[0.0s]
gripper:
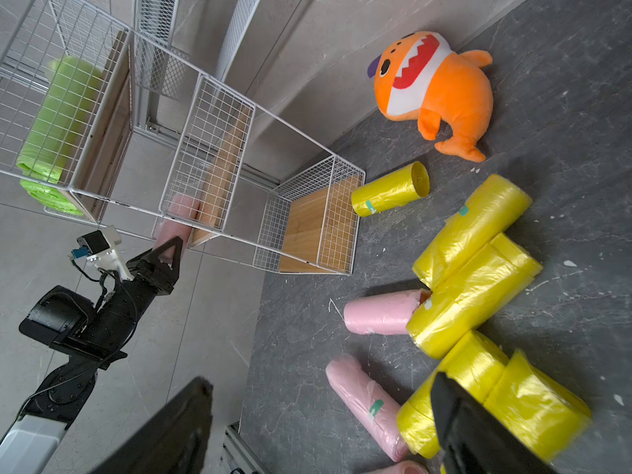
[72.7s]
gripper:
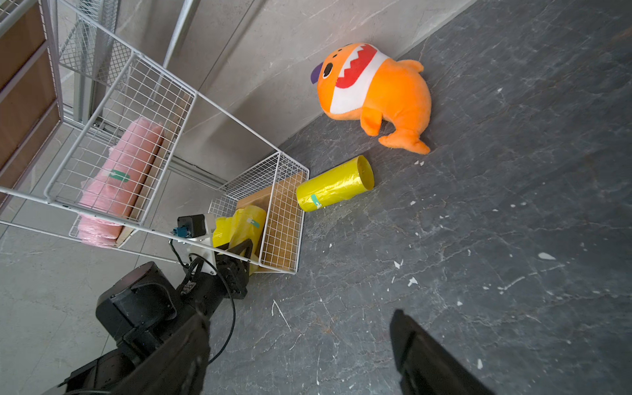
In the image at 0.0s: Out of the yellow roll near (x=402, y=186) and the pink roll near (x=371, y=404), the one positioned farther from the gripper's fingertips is the yellow roll.
